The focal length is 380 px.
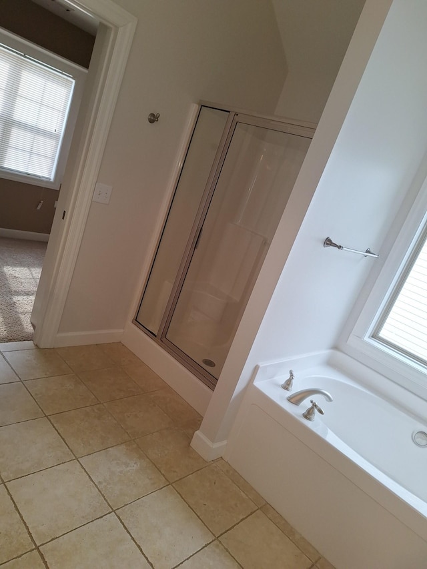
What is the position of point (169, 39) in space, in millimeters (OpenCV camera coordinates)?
(-255, -1432, 2201)

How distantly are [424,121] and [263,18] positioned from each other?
1269mm

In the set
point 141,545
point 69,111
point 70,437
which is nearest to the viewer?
point 141,545

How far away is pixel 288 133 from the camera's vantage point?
2.18m

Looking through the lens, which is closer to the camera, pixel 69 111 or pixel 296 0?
pixel 296 0

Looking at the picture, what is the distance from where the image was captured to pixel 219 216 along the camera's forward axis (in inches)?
100

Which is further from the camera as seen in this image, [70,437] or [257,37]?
[257,37]

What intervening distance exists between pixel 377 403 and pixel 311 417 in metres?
0.70

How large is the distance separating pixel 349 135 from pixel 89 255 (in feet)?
5.46

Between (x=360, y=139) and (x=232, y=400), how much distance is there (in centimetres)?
139

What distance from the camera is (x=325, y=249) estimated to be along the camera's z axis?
1.90 m

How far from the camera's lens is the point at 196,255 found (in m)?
2.57

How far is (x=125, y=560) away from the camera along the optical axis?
1.35 metres

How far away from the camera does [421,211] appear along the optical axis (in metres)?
2.27

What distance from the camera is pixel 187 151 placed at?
253cm

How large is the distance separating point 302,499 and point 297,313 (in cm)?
88

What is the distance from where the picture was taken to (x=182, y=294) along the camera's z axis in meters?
2.64

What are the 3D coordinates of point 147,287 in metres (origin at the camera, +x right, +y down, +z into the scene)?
(-0.48, 0.02, 2.77)

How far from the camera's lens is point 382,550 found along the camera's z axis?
4.84 ft

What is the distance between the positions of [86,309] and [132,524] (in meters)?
1.44

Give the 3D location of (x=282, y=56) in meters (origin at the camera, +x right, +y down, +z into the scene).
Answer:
(0.49, -1.63, 2.70)

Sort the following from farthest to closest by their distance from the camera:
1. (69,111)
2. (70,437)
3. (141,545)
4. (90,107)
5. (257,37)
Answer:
(69,111)
(257,37)
(90,107)
(70,437)
(141,545)

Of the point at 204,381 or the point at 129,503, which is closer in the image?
the point at 129,503
